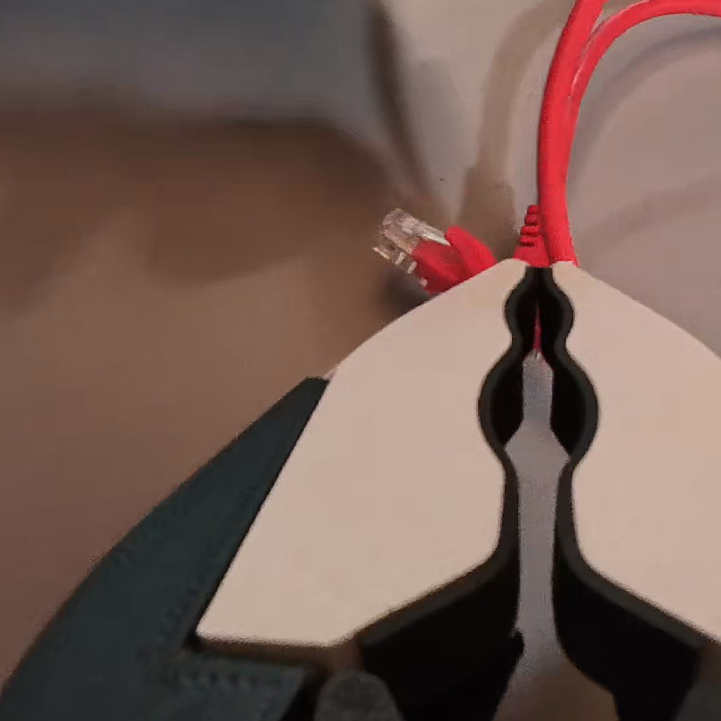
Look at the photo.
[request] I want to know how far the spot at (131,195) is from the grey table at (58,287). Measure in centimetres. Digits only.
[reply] 2.7
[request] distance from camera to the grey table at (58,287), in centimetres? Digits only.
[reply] 18.7
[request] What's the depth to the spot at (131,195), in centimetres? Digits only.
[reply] 19.2
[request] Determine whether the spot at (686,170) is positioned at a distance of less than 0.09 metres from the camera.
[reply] Nope
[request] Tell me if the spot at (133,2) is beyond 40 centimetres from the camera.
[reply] Nope
